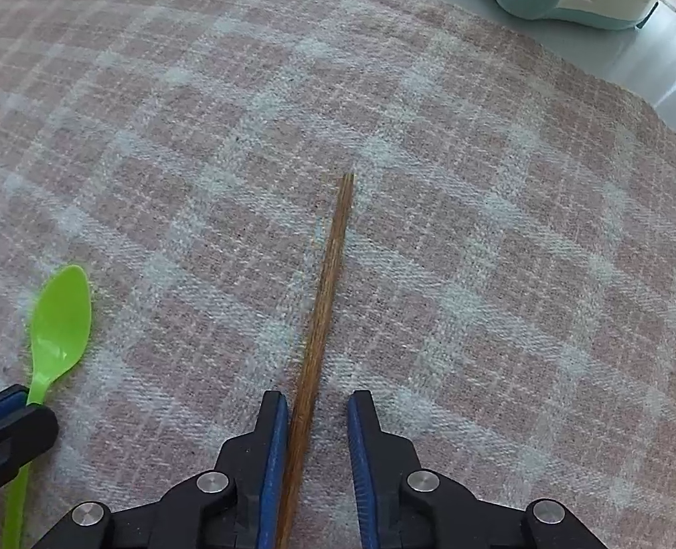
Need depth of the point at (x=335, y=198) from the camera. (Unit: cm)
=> about 14.3 cm
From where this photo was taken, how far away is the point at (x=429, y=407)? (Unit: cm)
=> about 12.5 cm
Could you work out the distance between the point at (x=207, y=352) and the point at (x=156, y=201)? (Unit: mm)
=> about 61 mm
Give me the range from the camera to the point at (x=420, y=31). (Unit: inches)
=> about 6.6 in
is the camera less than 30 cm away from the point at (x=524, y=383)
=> yep
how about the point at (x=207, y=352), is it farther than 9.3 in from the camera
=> nope
